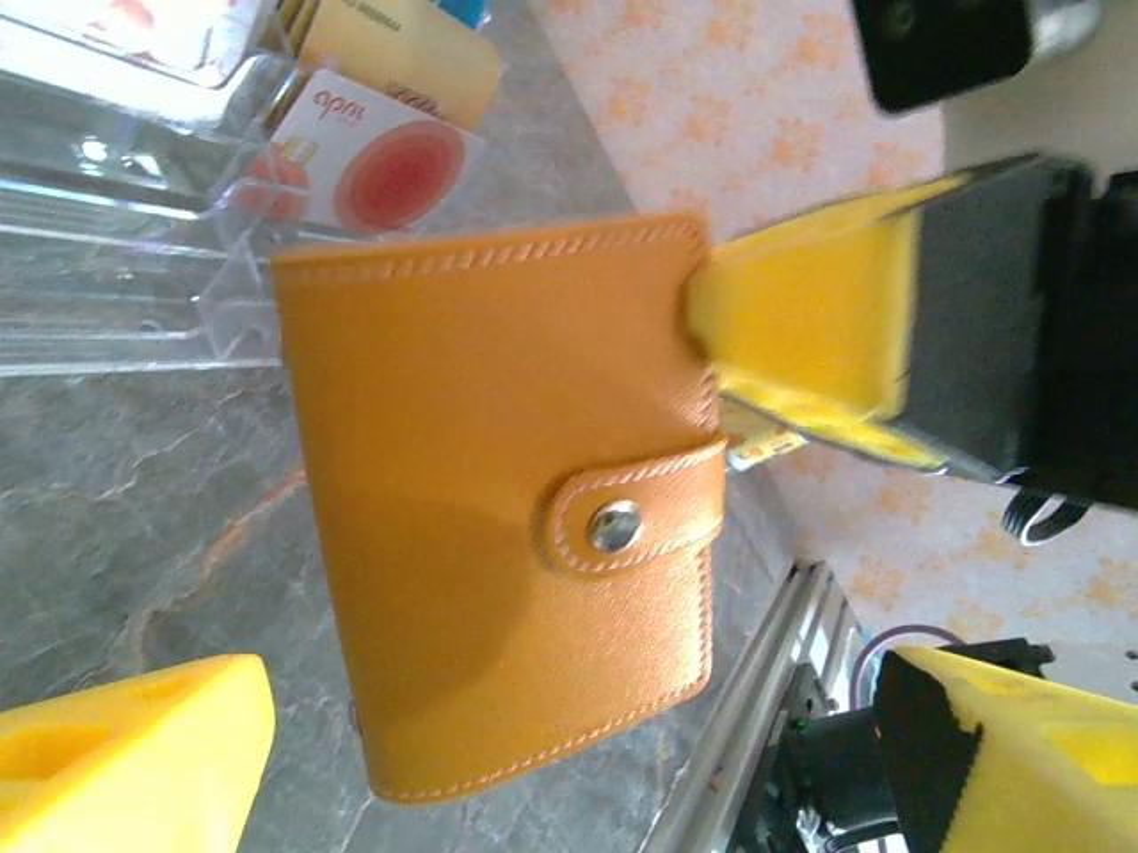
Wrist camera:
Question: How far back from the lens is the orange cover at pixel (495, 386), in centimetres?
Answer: 11.5cm.

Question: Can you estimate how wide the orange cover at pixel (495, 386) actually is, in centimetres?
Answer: Around 7.4cm across.

